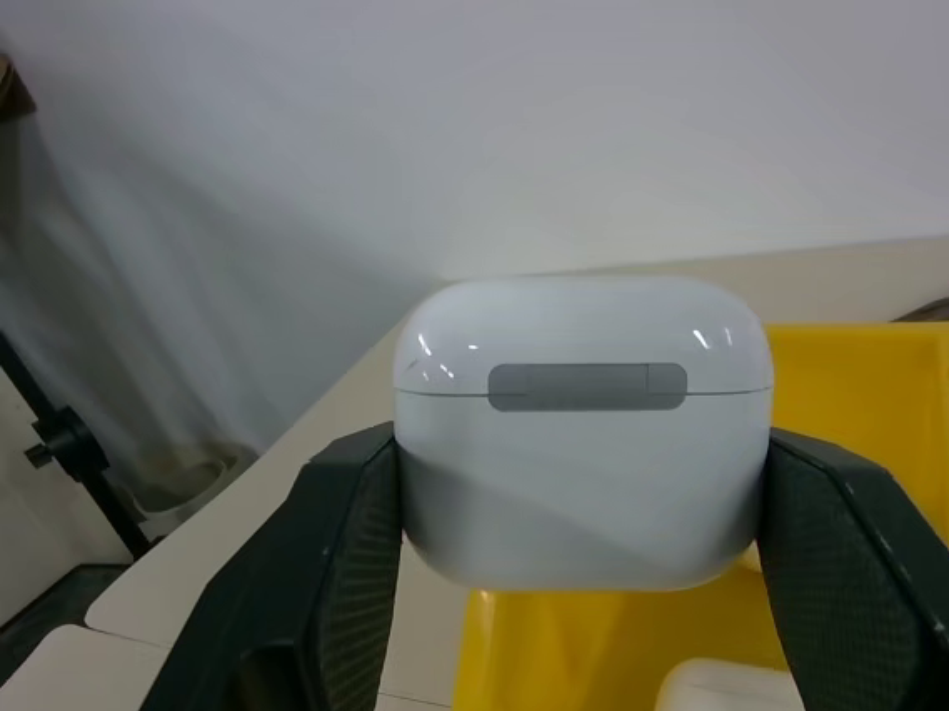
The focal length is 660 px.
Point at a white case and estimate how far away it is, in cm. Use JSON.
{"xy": [586, 418], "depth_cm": 8.6}
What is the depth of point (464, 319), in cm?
8.8
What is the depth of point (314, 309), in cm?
85.9
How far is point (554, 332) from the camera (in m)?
0.086
